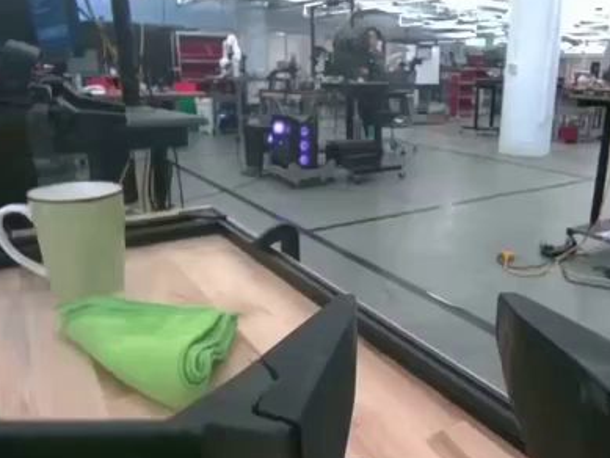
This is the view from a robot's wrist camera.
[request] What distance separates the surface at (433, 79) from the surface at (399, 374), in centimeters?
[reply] 569.3 cm
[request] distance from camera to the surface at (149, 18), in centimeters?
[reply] 512.5 cm
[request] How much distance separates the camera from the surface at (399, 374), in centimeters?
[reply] 43.9 cm
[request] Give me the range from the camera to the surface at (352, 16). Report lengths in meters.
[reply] 5.281 m
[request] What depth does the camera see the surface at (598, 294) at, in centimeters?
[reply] 242.3 cm
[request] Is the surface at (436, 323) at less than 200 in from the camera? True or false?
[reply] true
